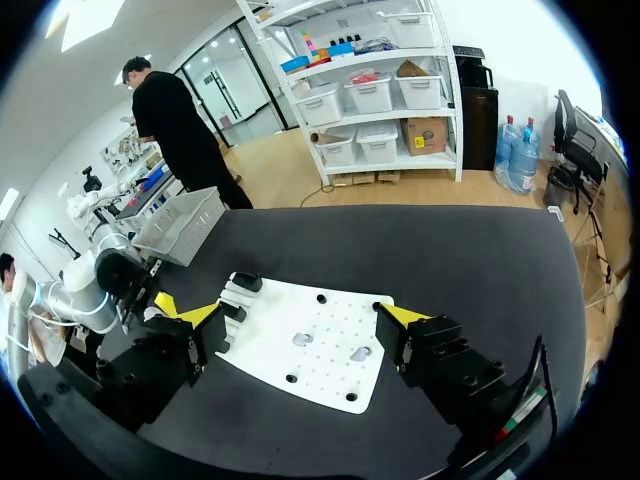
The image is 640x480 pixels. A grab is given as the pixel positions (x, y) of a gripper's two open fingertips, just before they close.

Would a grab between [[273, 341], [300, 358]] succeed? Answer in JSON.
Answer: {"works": false, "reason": "slips"}

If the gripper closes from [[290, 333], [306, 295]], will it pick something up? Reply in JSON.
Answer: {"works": false, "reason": "misses"}

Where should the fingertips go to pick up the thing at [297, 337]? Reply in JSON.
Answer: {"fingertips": [[305, 357], [307, 327]]}

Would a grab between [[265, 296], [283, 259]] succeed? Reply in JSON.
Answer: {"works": false, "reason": "misses"}

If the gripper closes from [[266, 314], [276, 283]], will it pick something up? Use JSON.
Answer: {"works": false, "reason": "misses"}

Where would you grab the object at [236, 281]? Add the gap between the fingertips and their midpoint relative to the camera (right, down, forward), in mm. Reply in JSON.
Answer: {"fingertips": [[243, 303], [256, 268]], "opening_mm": 71, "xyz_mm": [-100, 90, 352]}

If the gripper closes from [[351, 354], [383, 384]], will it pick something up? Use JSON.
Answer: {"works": false, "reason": "slips"}

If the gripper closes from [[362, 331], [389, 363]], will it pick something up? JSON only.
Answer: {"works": false, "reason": "slips"}

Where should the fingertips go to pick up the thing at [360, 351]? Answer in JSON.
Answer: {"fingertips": [[353, 338], [372, 370]]}

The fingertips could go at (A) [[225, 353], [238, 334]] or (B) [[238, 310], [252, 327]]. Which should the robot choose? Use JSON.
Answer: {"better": "B", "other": "misses"}

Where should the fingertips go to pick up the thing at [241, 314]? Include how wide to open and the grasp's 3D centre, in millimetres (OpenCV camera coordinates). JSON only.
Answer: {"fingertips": [[239, 328], [253, 309]], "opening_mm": 40, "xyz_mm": [-97, 134, 304]}

